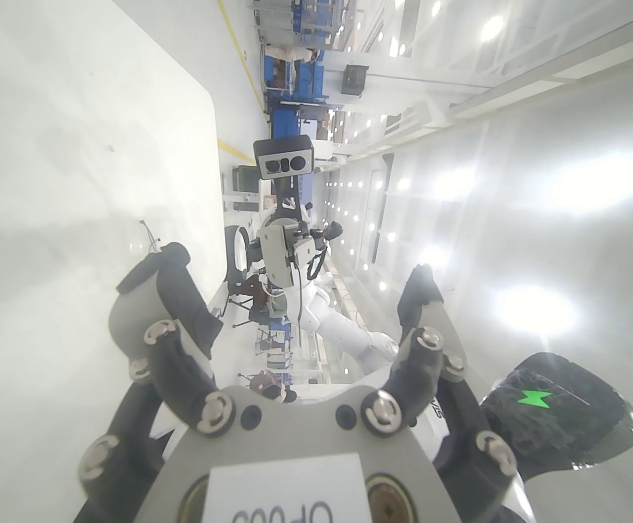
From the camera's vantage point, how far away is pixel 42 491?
228 mm

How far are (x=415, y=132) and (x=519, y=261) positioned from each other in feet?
12.200

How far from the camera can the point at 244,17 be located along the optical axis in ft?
11.164

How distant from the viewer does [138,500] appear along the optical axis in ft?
0.178

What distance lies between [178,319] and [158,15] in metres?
2.306

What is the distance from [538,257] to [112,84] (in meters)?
5.388

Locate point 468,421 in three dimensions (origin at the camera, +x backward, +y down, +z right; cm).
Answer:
(-6.9, 5.0, 5.1)

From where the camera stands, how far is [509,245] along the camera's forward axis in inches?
159.01

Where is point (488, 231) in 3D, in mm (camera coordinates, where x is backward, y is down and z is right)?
(-4337, -568, 3623)

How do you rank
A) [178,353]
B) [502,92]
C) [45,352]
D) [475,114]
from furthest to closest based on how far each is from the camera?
[475,114] > [502,92] > [45,352] > [178,353]

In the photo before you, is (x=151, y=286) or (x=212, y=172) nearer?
(x=151, y=286)

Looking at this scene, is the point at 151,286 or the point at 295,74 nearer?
the point at 151,286

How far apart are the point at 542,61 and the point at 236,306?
6.731 m

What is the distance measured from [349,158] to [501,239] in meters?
4.726

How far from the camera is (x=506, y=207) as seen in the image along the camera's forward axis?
416.7 centimetres

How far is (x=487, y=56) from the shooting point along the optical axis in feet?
14.797

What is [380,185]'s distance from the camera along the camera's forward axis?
6.743 metres

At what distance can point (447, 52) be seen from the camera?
190.27 inches

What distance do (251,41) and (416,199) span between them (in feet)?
15.819

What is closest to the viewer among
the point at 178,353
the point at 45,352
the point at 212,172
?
the point at 178,353

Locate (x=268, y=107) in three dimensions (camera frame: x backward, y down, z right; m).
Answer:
(-5.477, -3.786, -0.888)

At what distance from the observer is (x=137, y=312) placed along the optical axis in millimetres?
81

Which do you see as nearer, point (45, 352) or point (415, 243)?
point (45, 352)
